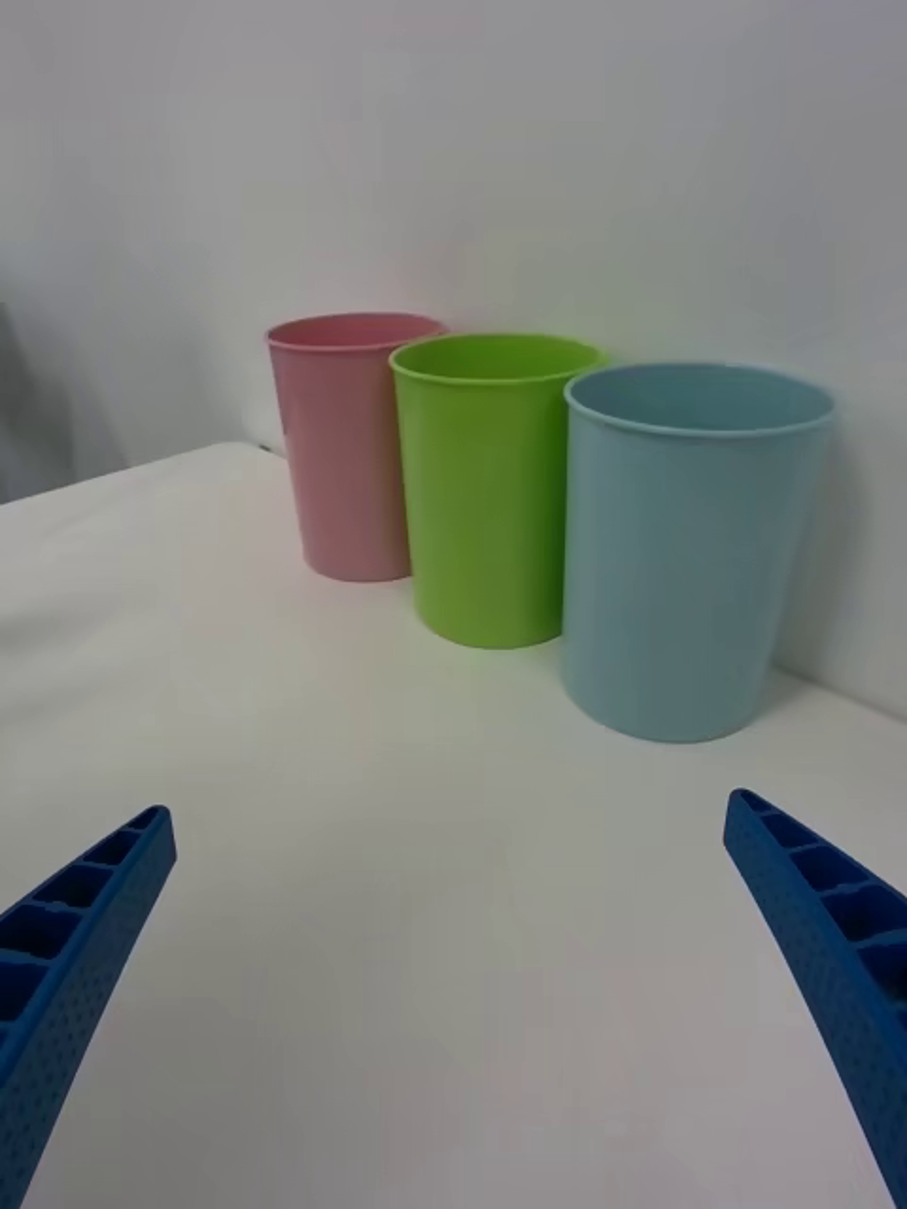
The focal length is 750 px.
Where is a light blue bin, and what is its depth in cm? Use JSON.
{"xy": [684, 522], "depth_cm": 42.8}
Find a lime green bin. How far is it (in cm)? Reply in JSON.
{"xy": [482, 446], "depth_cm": 52.1}
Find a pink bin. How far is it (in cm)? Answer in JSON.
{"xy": [335, 391], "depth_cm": 62.2}
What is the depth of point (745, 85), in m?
0.446
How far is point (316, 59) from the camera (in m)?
0.689
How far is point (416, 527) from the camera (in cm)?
60.2
